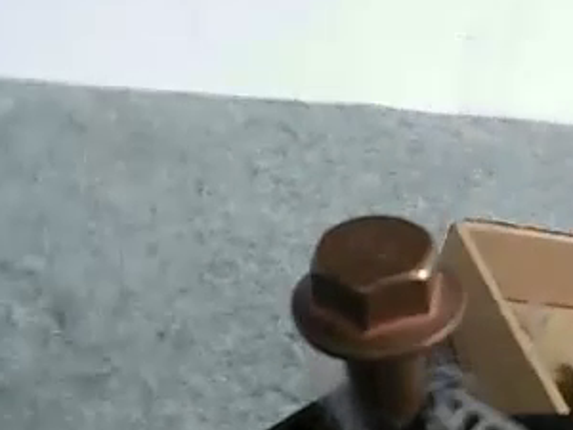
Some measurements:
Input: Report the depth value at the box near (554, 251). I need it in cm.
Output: 38.7 cm or so.
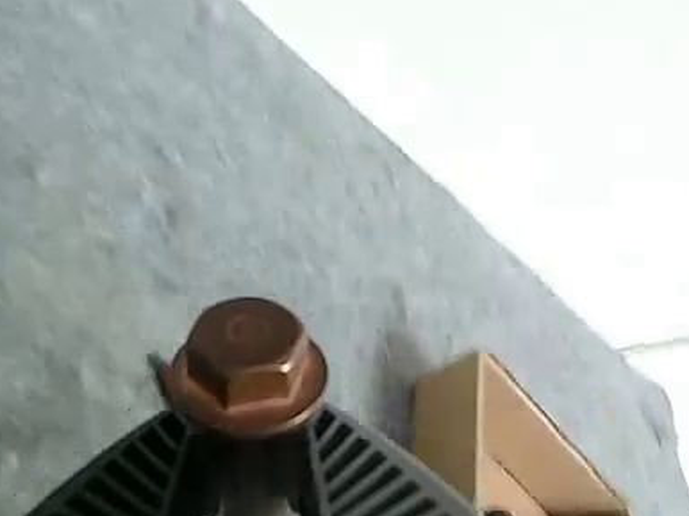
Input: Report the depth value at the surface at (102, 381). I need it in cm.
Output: 25.8 cm or so.
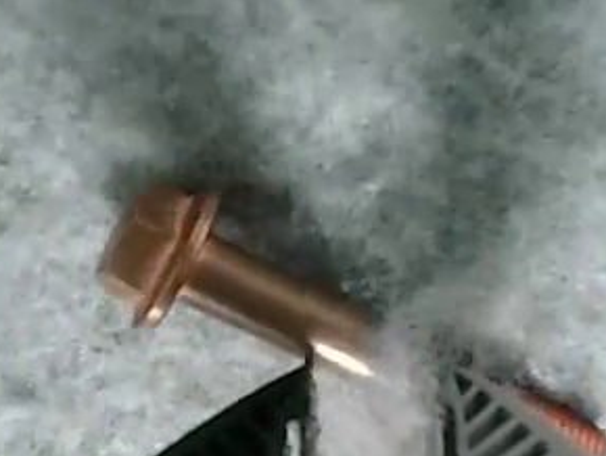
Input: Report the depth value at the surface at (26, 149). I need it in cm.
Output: 13.2 cm or so.
